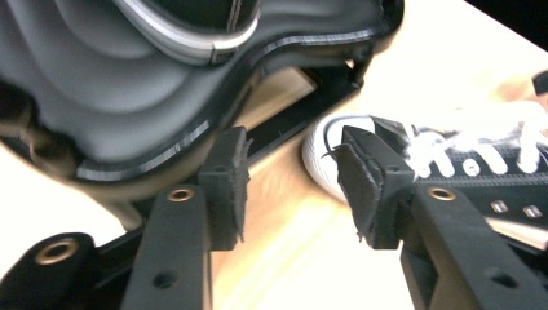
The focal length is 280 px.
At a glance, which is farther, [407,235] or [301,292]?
[301,292]

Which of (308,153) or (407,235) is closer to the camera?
(407,235)

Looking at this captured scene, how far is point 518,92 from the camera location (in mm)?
339

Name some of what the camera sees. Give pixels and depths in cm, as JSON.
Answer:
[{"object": "shelf", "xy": [129, 96], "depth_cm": 15.3}, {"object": "shelved sneaker", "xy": [194, 26], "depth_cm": 15.3}]

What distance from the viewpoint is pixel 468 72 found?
346mm

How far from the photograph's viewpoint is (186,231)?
60 mm

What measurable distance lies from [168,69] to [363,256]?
19.9cm

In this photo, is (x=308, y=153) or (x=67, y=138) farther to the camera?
(x=308, y=153)

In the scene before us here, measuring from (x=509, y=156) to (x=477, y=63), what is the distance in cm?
21.6

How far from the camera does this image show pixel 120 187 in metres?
0.14

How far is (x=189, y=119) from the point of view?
15.0cm

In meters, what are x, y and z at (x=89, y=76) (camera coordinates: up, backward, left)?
(0.042, -0.148, 0.098)

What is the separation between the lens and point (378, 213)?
0.273 feet

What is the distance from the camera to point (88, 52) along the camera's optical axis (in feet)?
0.49

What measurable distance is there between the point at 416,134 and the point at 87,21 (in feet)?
0.77

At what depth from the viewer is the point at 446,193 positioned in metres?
0.07

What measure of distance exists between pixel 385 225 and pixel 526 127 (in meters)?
0.18

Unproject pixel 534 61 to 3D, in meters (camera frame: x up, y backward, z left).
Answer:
(0.125, -0.371, -0.346)
